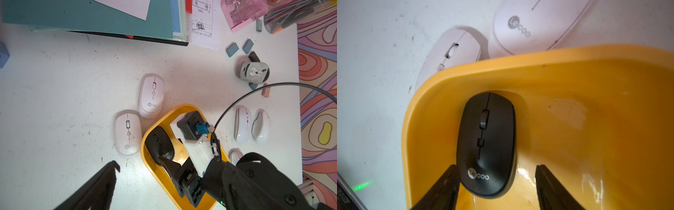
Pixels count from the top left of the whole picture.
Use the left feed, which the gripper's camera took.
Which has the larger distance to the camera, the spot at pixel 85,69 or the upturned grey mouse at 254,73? The upturned grey mouse at 254,73
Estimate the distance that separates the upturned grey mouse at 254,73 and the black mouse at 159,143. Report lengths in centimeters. 35.9 centimeters
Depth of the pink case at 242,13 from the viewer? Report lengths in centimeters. 39.6 centimeters
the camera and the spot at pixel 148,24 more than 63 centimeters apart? No
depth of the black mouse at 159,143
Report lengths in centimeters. 28.8 centimeters
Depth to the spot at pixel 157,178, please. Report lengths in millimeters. 244 millimeters
